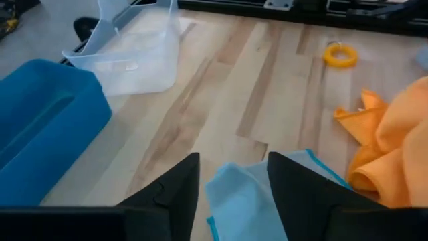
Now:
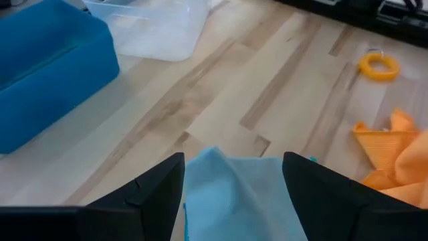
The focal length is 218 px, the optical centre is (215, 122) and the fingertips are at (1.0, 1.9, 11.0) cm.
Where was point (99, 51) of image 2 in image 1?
[92, 99]
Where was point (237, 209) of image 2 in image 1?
[261, 207]
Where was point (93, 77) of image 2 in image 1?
[90, 124]
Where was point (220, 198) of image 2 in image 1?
[245, 204]
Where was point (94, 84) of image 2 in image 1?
[92, 129]
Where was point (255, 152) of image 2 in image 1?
[258, 156]
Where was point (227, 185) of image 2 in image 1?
[249, 191]
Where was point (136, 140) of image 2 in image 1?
[146, 173]
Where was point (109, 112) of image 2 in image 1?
[113, 153]
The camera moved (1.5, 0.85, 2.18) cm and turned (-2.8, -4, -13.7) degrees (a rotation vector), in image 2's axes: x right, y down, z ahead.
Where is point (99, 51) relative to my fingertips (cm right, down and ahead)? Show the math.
In image 1: (92, 99)
Lens distortion: small
Without the rotation = (92, 99) rotated by (2.8, 4, 13.7) degrees = (120, 63)
Parallax in x = 120 - 99 = 21 px
Pixels from centre = 120 - 215 = -95 px
Depth = (focal length * move right - pixels from centre * move ahead) / parallax = (218 * 1.5 - (-95) * 2.18) / 21 = (327 - (-207.1)) / 21 = 534.1 / 21 = 25.4 cm
Right of the camera ≈ -13.7 cm
Down from the camera ≈ -8.4 cm
Offset = (right, down, depth) - fingertips = (-13.7, -8.4, 25.4) - (1.0, 1.9, 11.0) = (-14.7, -10.3, 14.4) cm
Is that point where the fingertips would close? no
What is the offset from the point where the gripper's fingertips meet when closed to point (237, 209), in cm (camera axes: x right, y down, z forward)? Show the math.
In image 1: (261, 207)
Lens distortion: small
Without the rotation = (261, 207) rotated by (2.8, 4, 13.7) degrees = (256, 206)
Parallax in x = 256 - 237 = 19 px
Pixels from centre = 256 - 215 = 41 px
Depth = (focal length * move right - pixels from centre * move ahead) / parallax = (218 * 1.5 - 41 * 2.18) / 19 = (327 - 89.38) / 19 = 237.62 / 19 = 12.5 cm
Right of the camera = (x - centre x) * depth / focal length = (237 - 215) * 12.5 / 218 = 1.3 cm
Down from the camera = (y - centre y) * depth / focal length = (209 - 122) * 12.5 / 218 = 5.0 cm
Offset = (right, down, depth) - fingertips = (1.3, 5.0, 12.5) - (1.0, 1.9, 11.0) = (0.3, 3.1, 1.5) cm
Is that point where the fingertips would close? no
